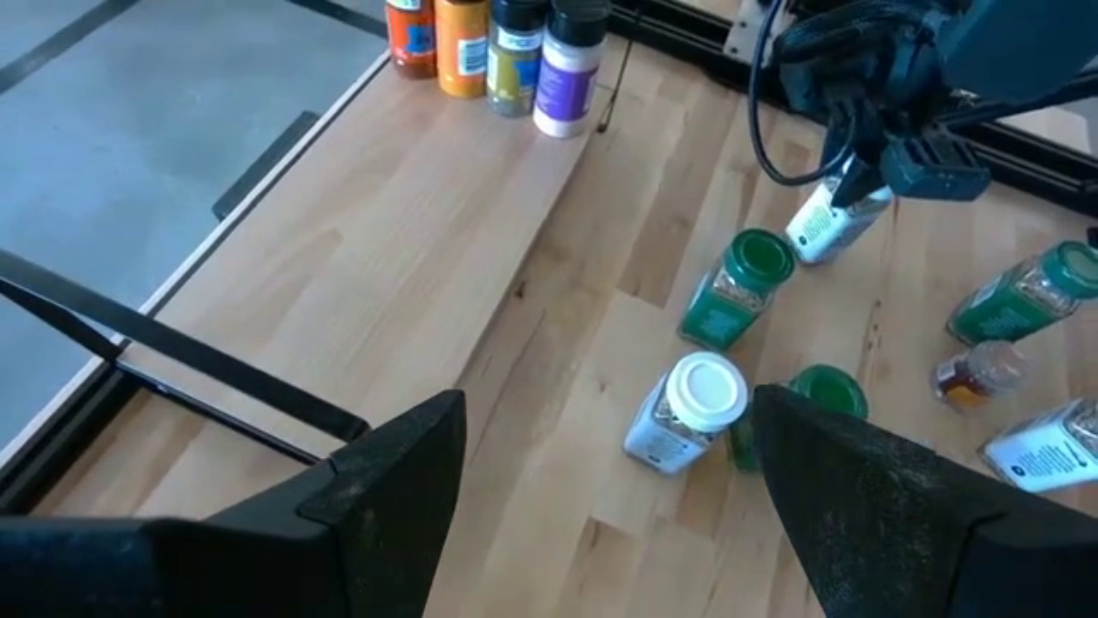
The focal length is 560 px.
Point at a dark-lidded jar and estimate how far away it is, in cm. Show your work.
Location: (733, 297)
Opposite edges: (710, 271), (762, 311)
Span in pixels = √((762 - 710)² + (311 - 271)²) = 66 px
Real span ≈ 4.5 cm
Distance = focal length × real span / span in pixels = 560 × 4.5 / 66 = 38.2 cm
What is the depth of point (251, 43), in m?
1.661
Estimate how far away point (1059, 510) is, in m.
0.060
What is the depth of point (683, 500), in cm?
39.3
